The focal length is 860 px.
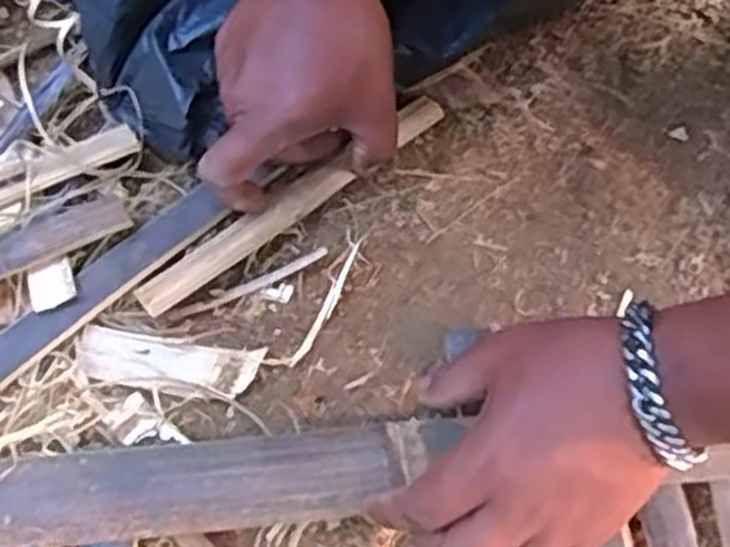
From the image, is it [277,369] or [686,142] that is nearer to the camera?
[277,369]

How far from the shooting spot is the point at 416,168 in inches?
20.40

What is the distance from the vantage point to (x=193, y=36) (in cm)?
47.7

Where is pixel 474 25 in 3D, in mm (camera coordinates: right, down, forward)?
(62, -143, 494)

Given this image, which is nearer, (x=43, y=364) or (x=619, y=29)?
(x=43, y=364)

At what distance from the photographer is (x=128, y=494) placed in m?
0.408

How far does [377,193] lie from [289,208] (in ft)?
0.192

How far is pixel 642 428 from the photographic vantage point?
35.6 cm

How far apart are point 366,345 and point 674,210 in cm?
20.4

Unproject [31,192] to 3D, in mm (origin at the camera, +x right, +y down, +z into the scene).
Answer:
(-183, -45, 465)

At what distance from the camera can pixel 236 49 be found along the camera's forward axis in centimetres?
43.4

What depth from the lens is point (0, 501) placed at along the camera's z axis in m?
0.398

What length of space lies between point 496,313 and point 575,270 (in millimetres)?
55

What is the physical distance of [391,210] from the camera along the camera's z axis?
508mm

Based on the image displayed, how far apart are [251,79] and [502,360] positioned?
0.608 feet

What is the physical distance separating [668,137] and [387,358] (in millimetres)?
222

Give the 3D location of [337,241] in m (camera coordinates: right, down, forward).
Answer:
(-0.017, -0.019, 0.498)

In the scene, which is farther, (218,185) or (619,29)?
(619,29)

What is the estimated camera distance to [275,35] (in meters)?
0.424

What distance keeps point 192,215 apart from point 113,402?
0.367 feet

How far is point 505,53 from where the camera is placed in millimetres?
547
